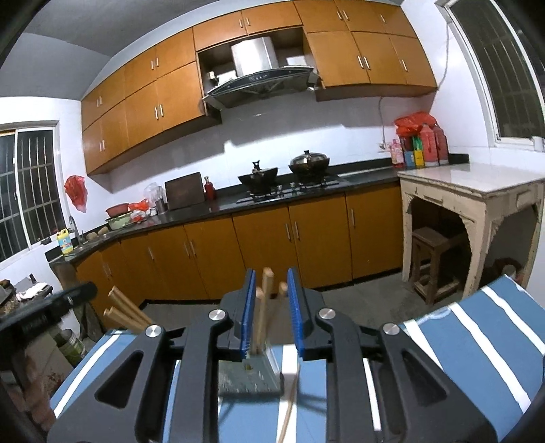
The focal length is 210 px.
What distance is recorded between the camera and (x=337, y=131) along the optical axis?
1.688m

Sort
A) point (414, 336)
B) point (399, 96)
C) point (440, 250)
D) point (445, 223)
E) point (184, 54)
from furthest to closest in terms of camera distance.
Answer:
point (399, 96) → point (184, 54) → point (445, 223) → point (440, 250) → point (414, 336)

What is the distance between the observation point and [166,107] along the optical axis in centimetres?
139.6

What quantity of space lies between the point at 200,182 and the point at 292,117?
1037mm

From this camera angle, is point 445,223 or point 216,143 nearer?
point 445,223

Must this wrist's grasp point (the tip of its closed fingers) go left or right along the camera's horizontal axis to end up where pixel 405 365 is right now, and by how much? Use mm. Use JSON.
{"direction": "right", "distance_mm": 43}

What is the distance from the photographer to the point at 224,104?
157.8 cm

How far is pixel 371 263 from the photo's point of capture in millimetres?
1408

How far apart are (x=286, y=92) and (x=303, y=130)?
1.235 feet

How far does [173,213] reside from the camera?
5.716 feet

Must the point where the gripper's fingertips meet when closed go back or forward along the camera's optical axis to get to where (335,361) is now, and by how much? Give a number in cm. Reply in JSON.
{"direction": "back", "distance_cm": 7.8}

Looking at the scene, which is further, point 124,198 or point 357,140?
point 124,198

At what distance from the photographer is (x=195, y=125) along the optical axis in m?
1.592

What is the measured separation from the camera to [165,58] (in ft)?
4.136

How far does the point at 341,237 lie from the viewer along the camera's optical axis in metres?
1.365

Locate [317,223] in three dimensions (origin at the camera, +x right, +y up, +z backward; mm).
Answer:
(298, -16, -1350)

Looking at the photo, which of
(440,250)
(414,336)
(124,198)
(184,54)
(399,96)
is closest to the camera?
(414,336)

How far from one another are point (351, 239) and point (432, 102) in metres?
1.583

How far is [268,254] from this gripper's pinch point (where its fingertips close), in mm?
1327

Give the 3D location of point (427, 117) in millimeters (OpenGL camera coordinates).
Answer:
(1418, 948, -1342)

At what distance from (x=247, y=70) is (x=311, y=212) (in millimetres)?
1210

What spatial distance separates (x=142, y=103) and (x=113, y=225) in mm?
1286

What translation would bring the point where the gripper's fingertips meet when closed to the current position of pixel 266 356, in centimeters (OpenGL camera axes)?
(-0.8, -13.6, -9.8)

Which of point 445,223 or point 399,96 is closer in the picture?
point 445,223

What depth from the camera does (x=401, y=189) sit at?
1.185 meters

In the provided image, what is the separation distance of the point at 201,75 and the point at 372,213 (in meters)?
1.677

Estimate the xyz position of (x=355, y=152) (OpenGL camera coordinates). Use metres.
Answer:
(0.749, 0.619, -1.720)
